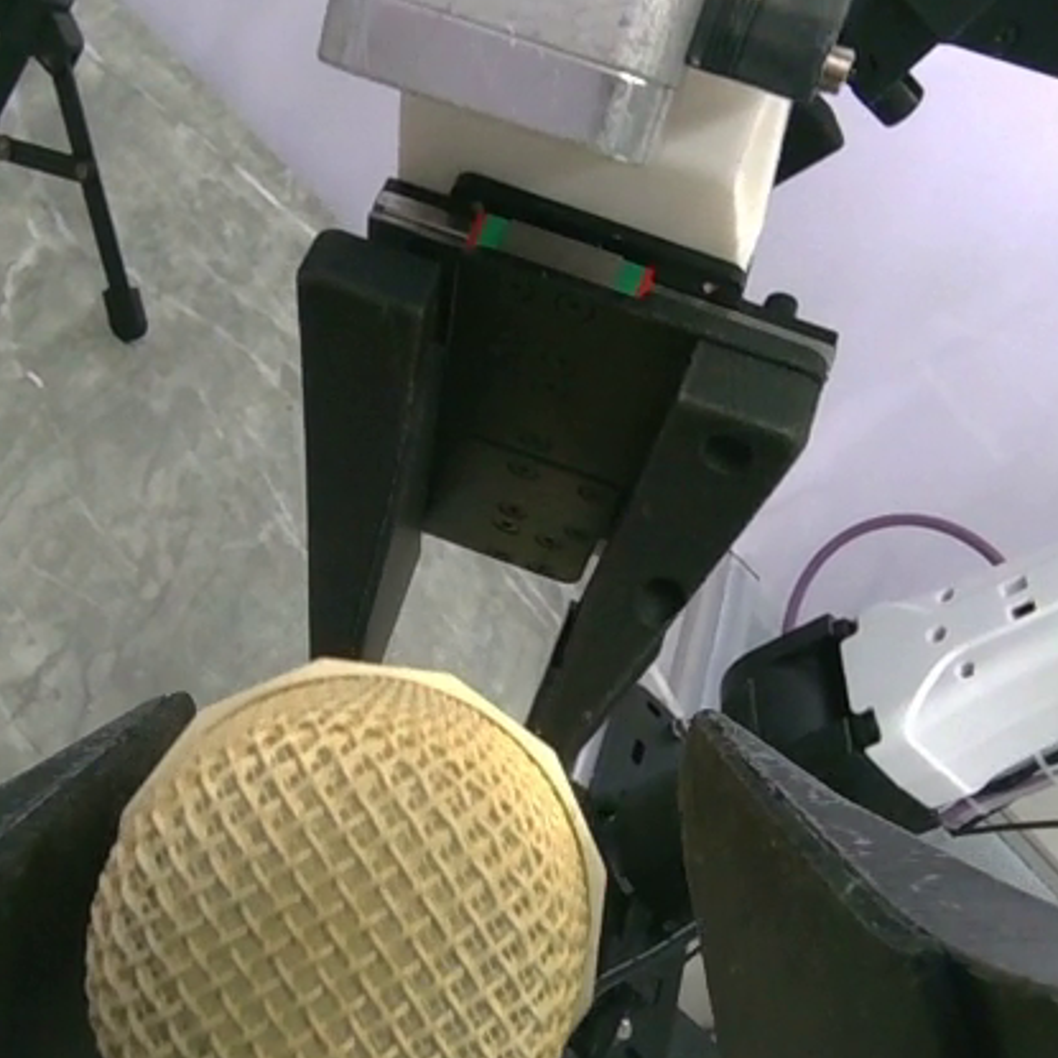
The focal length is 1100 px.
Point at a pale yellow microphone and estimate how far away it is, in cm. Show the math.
Location: (350, 885)
Opposite edges: (94, 910), (594, 965)
Apparent size = sqrt((594 - 94)**2 + (965 - 910)**2) = 503 px
Physical size ~ 4.5 cm
Depth = focal length * physical size / apparent size = 1100 * 4.5 / 503 = 9.8 cm
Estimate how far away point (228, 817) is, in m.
0.094
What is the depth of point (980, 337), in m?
0.608
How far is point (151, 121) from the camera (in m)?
0.552
